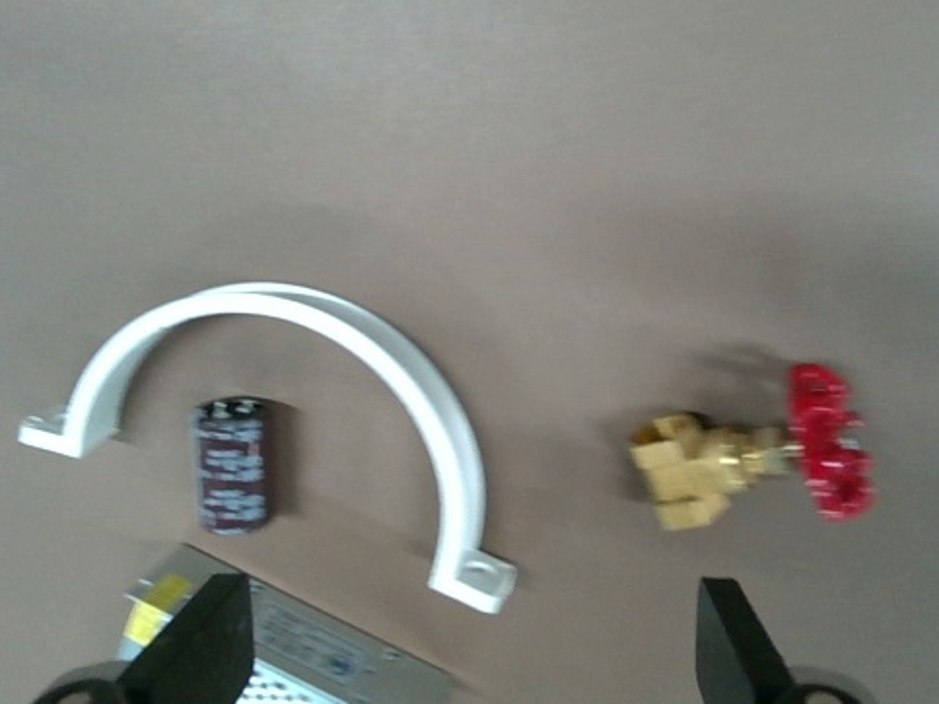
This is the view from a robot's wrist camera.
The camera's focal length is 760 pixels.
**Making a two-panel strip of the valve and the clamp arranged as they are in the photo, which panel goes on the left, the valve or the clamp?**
The clamp.

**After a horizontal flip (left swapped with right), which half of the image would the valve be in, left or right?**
Left.

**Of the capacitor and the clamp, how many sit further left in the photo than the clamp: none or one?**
One.

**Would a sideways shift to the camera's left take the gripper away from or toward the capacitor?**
Toward.

